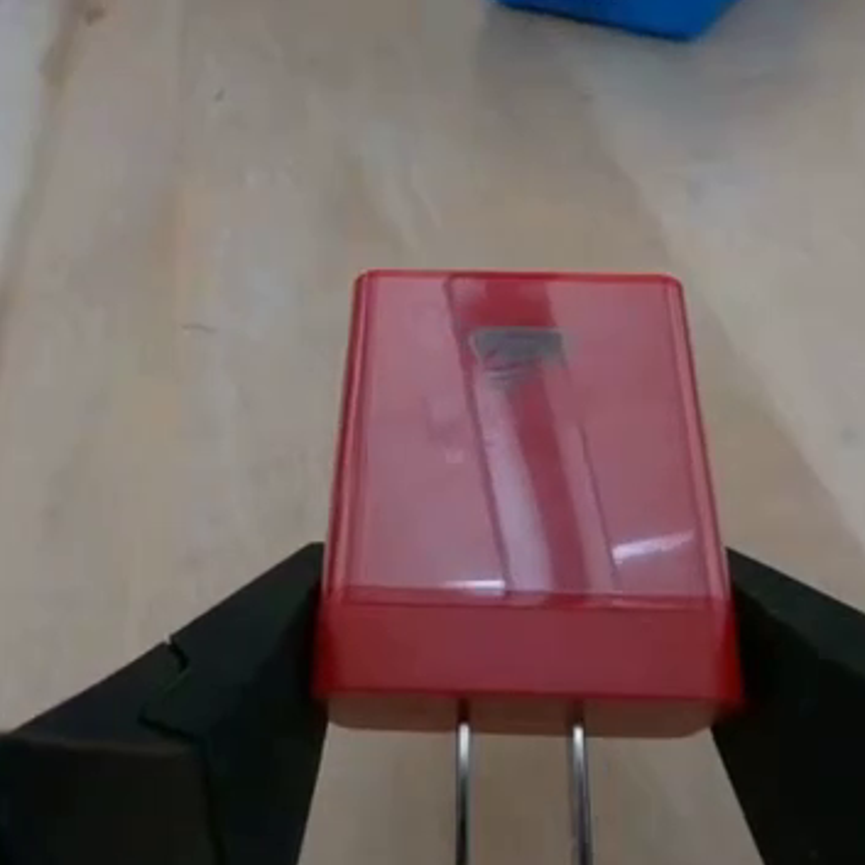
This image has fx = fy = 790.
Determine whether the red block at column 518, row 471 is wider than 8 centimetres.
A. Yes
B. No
B
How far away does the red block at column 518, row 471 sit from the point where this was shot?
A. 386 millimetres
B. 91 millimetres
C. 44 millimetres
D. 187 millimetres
B
